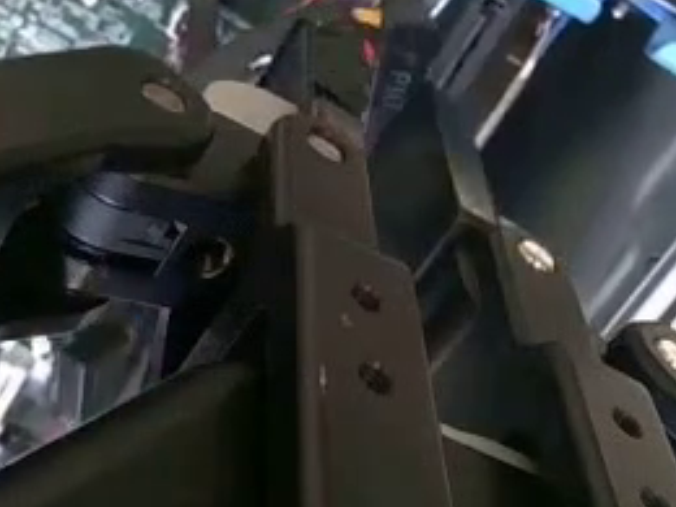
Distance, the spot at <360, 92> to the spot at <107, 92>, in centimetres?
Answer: 4.3 cm
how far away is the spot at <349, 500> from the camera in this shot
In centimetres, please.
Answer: 7.2 cm
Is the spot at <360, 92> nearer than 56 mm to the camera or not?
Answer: nope
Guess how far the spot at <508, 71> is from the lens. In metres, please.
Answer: 0.207 m
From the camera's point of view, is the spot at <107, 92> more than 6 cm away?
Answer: yep
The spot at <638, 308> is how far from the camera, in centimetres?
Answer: 21.7 cm
